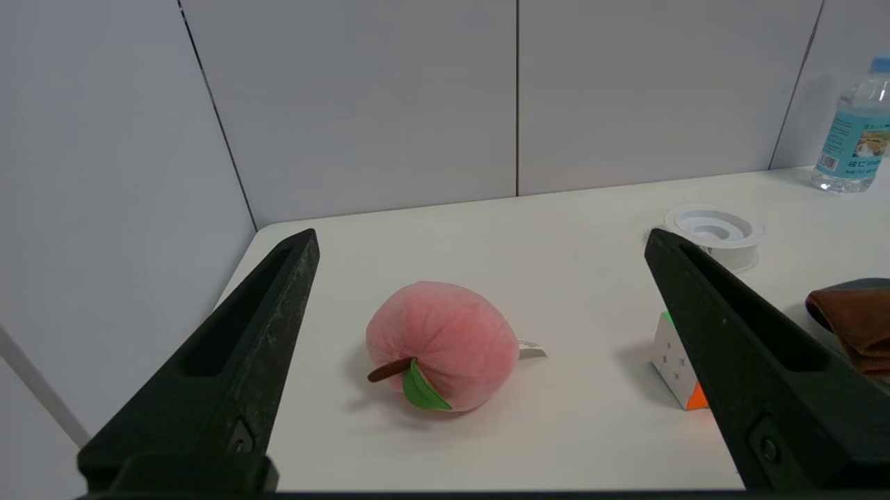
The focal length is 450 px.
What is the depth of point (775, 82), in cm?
62.3
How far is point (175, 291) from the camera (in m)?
0.458
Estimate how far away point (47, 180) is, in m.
0.316
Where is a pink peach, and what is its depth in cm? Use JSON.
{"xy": [441, 344], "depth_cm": 32.4}
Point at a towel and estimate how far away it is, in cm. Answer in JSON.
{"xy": [852, 321], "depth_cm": 34.8}
